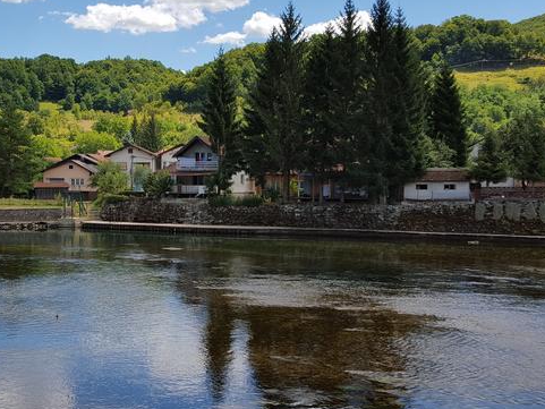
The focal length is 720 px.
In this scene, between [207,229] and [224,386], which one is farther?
[207,229]

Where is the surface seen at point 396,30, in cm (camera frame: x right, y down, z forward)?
(925, -1331, 5754)

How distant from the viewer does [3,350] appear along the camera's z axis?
1703 cm

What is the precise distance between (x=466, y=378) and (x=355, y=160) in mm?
40862

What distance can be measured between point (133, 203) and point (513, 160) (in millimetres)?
31809

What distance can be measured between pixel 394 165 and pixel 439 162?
6.29 meters

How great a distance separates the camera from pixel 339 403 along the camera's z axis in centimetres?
1385

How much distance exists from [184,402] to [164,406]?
1.36ft

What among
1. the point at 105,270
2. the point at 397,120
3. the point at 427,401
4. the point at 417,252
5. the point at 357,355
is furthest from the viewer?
the point at 397,120

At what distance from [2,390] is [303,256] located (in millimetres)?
29093

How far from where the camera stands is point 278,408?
43.9 ft

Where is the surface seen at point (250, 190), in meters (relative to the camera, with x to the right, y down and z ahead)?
(-2.23, -1.34, 72.60)

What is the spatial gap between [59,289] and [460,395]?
17.4 meters

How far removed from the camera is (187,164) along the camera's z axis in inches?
2804

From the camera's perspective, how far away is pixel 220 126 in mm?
63121

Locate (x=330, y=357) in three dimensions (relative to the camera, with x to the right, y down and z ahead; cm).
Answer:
(135, 366, 1753)

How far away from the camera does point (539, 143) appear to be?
2305 inches

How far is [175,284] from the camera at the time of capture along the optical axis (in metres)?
29.6

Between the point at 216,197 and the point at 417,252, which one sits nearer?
the point at 417,252

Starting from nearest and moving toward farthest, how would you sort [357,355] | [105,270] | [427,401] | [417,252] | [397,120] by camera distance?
[427,401]
[357,355]
[105,270]
[417,252]
[397,120]

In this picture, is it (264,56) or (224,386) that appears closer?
(224,386)

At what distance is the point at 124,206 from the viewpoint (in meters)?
65.2

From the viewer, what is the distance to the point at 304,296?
27042mm
